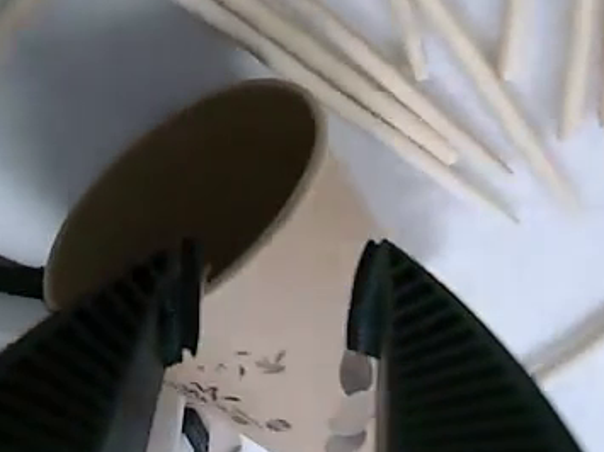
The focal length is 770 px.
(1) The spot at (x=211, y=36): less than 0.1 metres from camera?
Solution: no
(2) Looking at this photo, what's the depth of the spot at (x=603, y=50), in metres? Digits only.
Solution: 0.193
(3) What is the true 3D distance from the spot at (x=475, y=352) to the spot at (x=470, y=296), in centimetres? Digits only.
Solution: 12.9
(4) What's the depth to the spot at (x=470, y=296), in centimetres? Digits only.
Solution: 23.2
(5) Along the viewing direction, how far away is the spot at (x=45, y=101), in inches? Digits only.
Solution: 7.6
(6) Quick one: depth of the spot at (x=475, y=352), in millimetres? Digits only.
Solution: 106
